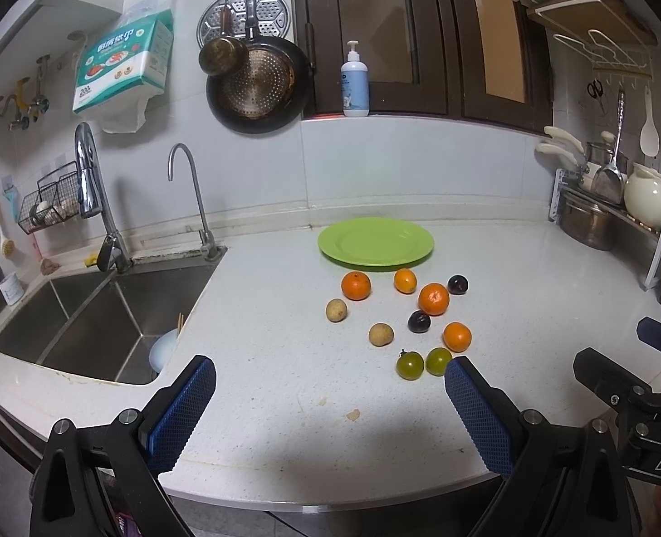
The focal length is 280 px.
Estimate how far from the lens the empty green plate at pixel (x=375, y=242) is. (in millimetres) Roughly 533 millimetres.
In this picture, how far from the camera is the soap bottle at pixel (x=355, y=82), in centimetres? Roughly 49.9 centimetres.
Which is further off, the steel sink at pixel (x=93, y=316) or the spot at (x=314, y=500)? The steel sink at pixel (x=93, y=316).
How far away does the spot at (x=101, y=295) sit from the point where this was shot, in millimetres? Roughly 495 millimetres.
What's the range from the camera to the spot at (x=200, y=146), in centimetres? Roughly 53.9 centimetres.
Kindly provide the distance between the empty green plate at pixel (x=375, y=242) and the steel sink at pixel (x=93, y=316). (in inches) Roughly 25.7 inches.
